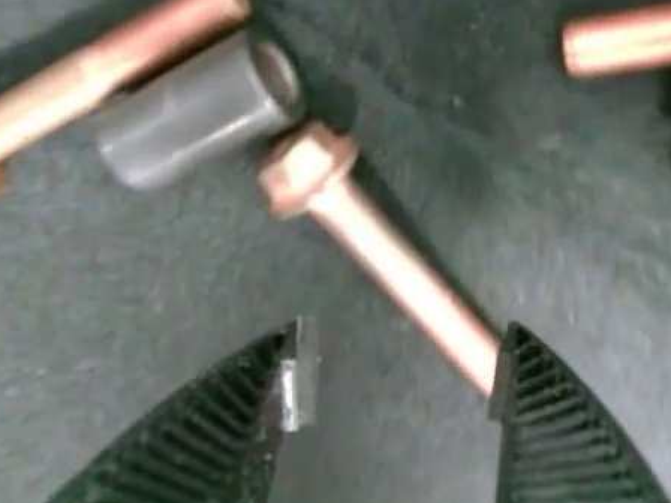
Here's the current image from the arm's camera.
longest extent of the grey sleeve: 0.04m
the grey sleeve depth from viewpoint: 0.12m
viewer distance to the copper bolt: 0.13m
